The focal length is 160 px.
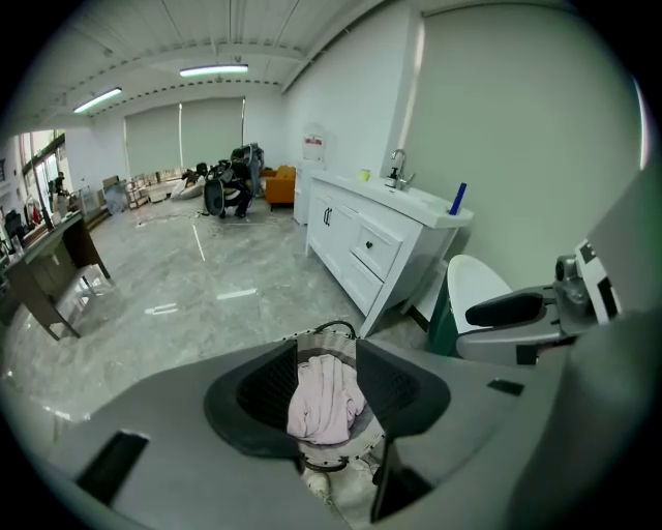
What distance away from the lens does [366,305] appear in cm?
84.9

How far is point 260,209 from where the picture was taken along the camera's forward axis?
95.95 inches

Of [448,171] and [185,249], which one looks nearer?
[448,171]

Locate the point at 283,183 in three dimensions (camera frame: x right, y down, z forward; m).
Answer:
(-0.708, -1.297, 2.245)

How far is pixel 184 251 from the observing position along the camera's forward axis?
132.7 cm

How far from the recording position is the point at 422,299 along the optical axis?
3.475ft

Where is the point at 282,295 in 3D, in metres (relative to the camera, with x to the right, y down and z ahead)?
(-0.336, 0.212, 1.106)

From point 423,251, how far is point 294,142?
342.8cm

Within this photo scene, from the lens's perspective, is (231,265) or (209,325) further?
(231,265)

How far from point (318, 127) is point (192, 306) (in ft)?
7.266

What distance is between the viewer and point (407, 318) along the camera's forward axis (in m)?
1.113

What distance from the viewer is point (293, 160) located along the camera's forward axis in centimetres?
292.5

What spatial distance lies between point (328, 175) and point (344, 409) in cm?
116.5

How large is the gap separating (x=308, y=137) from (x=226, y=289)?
187.2 centimetres

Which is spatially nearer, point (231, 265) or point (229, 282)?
point (229, 282)

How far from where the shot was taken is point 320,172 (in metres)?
1.017

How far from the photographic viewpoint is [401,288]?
76.6 centimetres
